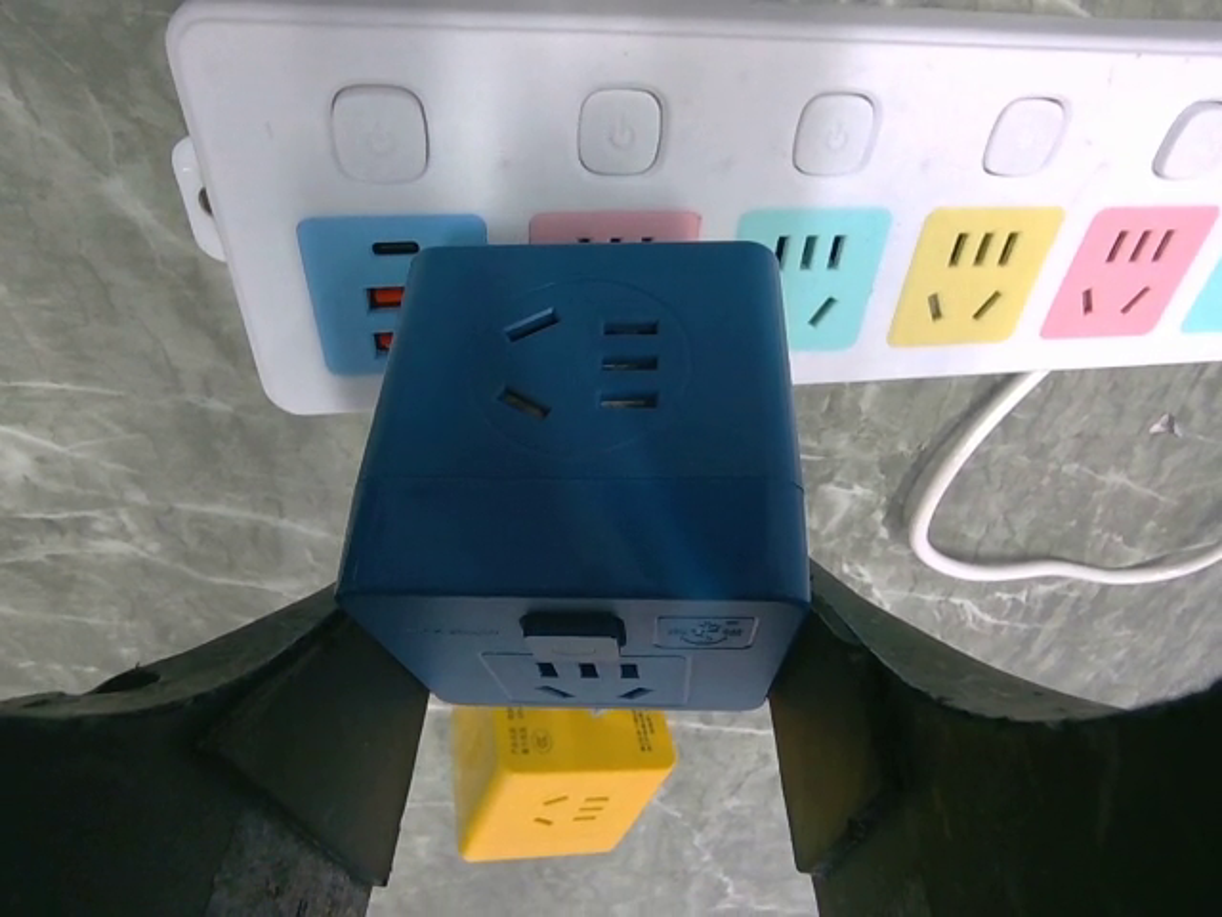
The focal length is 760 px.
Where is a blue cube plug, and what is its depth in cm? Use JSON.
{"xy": [579, 524], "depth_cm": 9.3}
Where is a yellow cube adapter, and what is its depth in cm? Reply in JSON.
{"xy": [548, 782], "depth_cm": 22.6}
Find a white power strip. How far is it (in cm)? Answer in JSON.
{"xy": [982, 191], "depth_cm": 15.6}
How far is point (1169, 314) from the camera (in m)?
0.189
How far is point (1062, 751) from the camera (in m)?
0.044
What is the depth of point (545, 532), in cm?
9.2
